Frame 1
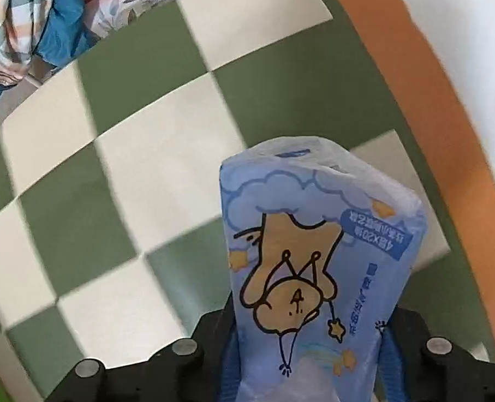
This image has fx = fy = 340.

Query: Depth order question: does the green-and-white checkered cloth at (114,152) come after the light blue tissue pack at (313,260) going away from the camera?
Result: yes
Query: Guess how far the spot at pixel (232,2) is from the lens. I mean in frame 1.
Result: 17.5 cm
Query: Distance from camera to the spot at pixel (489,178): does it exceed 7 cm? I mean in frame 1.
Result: yes
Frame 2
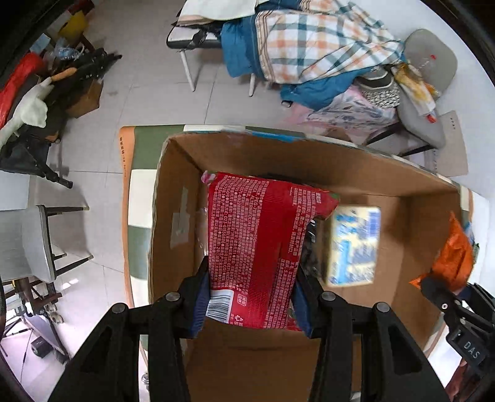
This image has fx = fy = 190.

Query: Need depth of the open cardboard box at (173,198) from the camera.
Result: 13.8 cm
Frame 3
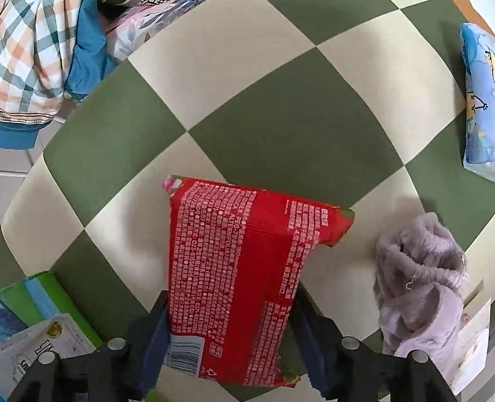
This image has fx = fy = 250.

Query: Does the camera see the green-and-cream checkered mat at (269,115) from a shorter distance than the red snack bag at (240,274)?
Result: no
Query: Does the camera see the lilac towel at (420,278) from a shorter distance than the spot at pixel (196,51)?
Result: yes
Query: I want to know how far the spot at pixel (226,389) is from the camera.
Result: 11.8 cm
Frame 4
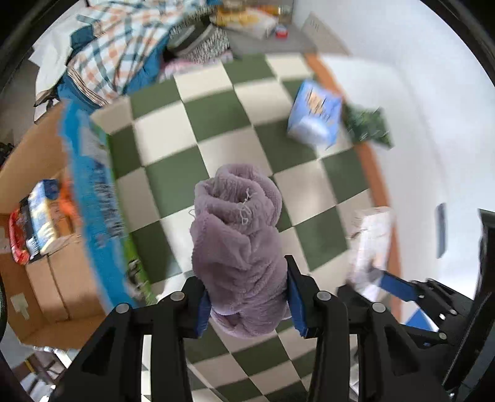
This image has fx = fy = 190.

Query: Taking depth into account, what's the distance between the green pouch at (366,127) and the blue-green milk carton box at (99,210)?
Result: 36.8 cm
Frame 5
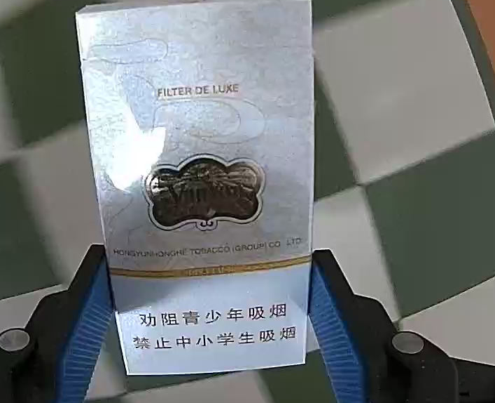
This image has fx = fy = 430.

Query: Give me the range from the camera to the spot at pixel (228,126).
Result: 11.3 cm
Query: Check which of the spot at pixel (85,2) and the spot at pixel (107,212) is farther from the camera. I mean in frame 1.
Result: the spot at pixel (85,2)
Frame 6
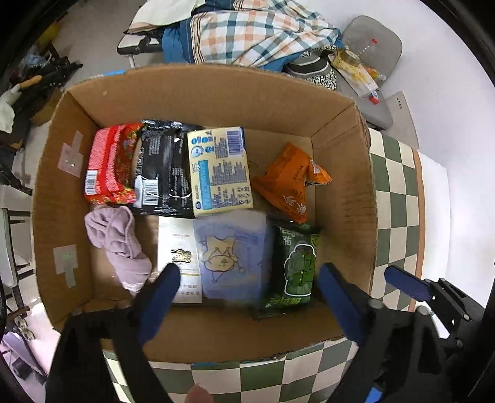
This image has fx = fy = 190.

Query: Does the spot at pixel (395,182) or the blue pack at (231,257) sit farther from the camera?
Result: the spot at pixel (395,182)
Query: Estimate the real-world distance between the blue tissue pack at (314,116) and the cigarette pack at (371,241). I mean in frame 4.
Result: 18.1 cm
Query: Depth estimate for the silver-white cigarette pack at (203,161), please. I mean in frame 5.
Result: 11.5 cm
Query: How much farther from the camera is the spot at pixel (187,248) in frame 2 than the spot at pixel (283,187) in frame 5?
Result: 6.0 cm
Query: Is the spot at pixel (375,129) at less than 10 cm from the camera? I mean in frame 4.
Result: no
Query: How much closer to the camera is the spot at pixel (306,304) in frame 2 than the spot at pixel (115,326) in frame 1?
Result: 10.9 cm
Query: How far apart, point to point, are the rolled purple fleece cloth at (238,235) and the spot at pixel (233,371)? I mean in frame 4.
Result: 29.9 cm
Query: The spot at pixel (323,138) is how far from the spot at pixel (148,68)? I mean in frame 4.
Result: 69.1 cm
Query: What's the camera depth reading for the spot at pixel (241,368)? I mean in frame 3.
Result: 8.7 cm
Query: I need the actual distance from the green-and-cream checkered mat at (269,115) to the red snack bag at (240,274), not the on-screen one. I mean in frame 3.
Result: 6.8 cm
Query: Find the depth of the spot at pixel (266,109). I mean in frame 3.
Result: 10.5 cm
